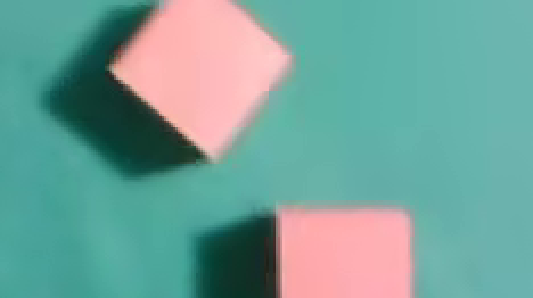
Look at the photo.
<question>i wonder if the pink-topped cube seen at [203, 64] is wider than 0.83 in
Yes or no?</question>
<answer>Yes.</answer>
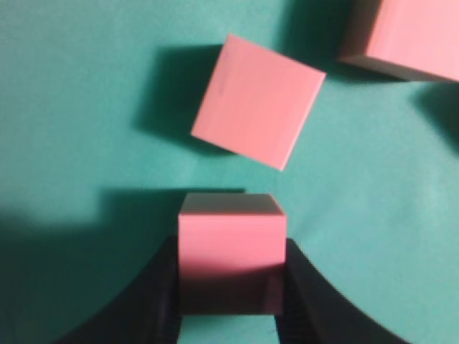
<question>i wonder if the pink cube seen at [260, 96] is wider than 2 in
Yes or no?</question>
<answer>No.</answer>
